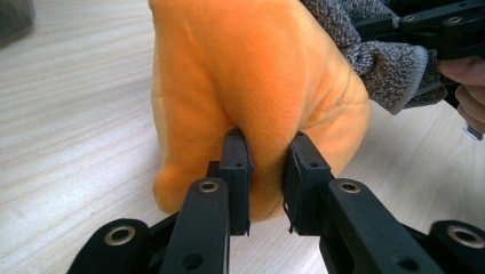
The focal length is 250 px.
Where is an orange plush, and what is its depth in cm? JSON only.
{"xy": [255, 74], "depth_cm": 8.4}
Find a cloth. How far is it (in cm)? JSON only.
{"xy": [395, 66], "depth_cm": 14.2}
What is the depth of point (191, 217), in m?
0.060
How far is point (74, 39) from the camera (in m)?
0.191
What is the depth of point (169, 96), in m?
0.095
